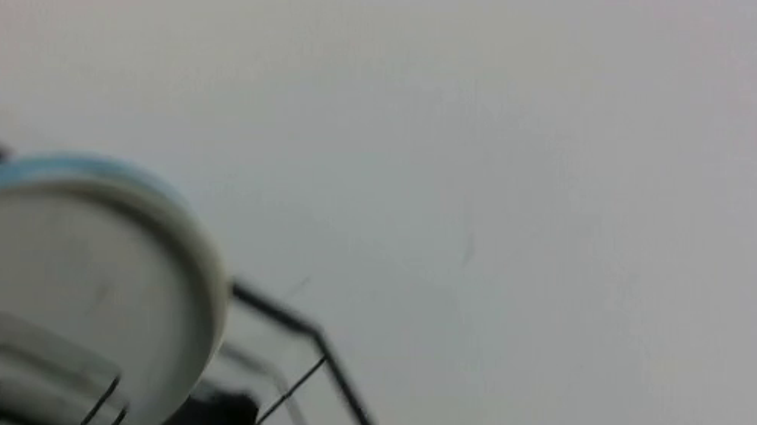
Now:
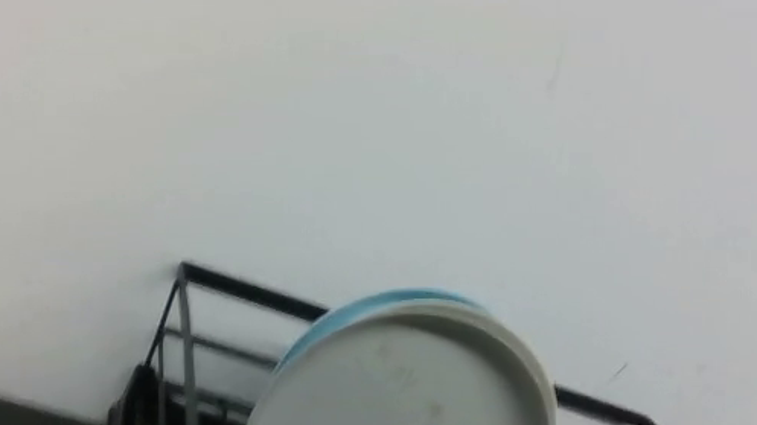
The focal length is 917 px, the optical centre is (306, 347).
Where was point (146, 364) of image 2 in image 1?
out of view
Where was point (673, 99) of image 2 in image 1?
[411, 25]
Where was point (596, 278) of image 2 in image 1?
[301, 185]
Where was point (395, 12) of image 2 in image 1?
out of view
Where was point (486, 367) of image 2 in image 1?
[165, 255]
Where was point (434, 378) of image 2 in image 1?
[108, 255]
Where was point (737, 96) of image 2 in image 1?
[469, 40]
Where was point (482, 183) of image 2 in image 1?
[207, 56]
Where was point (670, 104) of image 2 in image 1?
[407, 29]
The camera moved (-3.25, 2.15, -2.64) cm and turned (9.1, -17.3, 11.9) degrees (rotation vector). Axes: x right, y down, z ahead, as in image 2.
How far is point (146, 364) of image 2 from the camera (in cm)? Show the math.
Match in image 1: out of view, so can't triangulate
Depth ≈ 69.6 cm
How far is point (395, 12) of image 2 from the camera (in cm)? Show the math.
Match in image 1: out of view, so can't triangulate
Depth ≈ 62.2 cm
